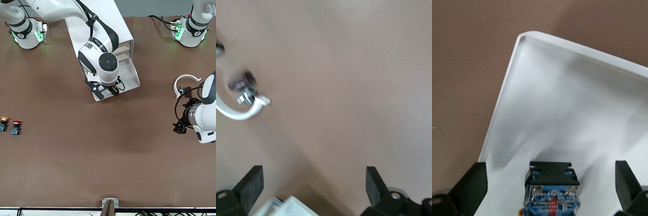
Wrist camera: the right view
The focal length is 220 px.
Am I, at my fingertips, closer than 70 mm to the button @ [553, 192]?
yes
